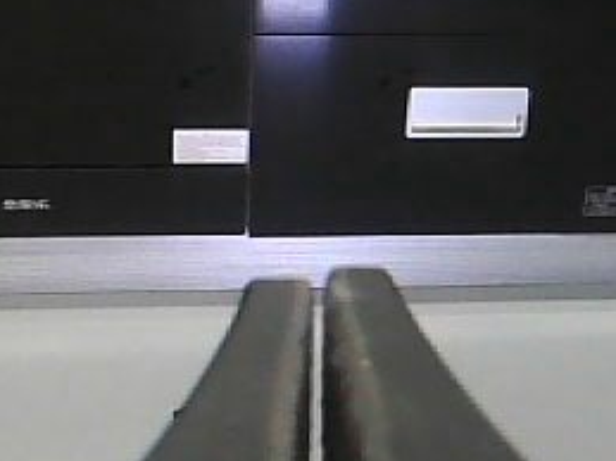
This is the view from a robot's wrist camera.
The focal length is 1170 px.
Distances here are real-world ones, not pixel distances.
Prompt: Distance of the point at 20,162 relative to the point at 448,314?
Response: Taking depth into account, the point at 448,314 and the point at 20,162 are 2.1 feet apart.

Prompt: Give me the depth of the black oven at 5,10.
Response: In camera coordinates, the black oven at 5,10 has a depth of 4.7 feet.

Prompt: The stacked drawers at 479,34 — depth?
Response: The stacked drawers at 479,34 sit 5.0 feet from the camera.

